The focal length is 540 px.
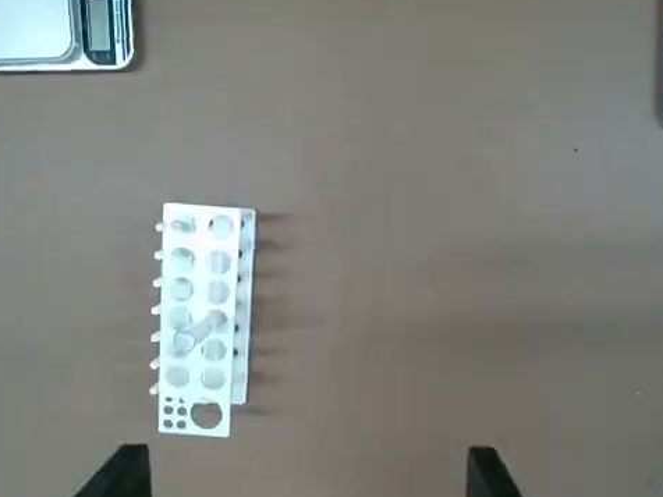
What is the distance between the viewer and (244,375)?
1.957ft

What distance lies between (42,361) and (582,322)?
2.018 feet

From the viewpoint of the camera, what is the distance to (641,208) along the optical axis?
23.21 inches

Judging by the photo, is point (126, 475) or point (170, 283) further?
point (170, 283)

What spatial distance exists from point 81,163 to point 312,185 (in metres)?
0.252

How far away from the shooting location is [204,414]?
0.530 meters

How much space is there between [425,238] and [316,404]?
0.225 metres

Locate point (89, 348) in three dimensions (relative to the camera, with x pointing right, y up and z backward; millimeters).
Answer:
(-274, -114, -610)

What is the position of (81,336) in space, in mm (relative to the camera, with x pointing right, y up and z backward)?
(-283, -100, -609)

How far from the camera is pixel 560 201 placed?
0.590 m

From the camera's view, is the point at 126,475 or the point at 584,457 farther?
the point at 584,457

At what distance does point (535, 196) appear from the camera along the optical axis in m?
0.591

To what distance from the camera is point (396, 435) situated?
61.3 cm

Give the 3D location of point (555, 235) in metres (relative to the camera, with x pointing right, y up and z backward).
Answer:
(0.247, 0.014, -0.593)

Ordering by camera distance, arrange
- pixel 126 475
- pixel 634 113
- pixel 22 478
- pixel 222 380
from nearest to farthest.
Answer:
pixel 126 475
pixel 222 380
pixel 634 113
pixel 22 478

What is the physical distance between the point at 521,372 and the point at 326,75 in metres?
0.394

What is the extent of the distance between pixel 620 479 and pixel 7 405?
721 millimetres

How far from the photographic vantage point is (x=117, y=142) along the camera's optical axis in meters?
0.593

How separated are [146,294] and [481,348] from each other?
0.380 m

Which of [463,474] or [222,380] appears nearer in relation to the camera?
[222,380]

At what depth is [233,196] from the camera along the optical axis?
1.953ft

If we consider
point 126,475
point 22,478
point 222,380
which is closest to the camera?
point 126,475

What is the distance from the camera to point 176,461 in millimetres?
618
